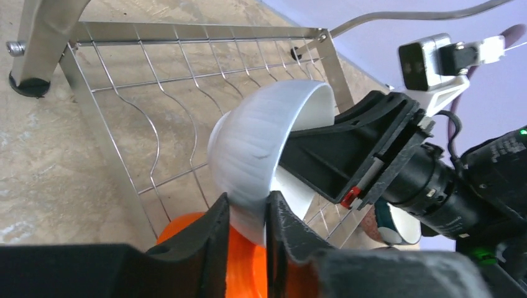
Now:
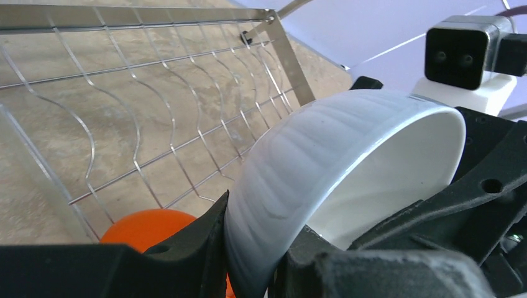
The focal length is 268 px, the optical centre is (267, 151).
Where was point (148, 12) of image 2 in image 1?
[215, 28]
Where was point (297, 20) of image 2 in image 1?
[348, 40]
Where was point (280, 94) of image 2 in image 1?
hidden
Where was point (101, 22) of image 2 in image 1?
[176, 36]
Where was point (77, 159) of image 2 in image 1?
[140, 157]
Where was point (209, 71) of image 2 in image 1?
[259, 83]
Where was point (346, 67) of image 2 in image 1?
[390, 87]
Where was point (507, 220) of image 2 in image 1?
moved
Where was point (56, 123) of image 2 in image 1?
[126, 123]
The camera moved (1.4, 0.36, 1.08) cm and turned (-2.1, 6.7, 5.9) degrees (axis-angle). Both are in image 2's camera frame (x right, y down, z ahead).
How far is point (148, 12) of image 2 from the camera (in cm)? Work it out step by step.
In image 1: (215, 28)
Lens distortion: small
With the camera's turn undone = (215, 28) rotated by (2.1, -6.7, -5.9) degrees = (167, 20)
Shift in x = 167 − 148 = 19 px
Pixels from centre = 167 − 267 = -100 px
Depth = (focal length × move right − pixels from centre × move ahead) ÷ shift = (268 × 1.4 − (-100) × 1.08) ÷ 19 = (375.2 − (-108)) ÷ 19 = 483.2 ÷ 19 = 25.4 cm
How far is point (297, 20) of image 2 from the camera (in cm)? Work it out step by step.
In image 1: (348, 40)
Lens distortion: small
With the camera's turn undone = (348, 40) rotated by (2.1, -6.7, -5.9) degrees = (304, 25)
Shift in x = 304 − 297 = 7 px, too small to triangulate
Depth by eye ≈ 60.6 cm
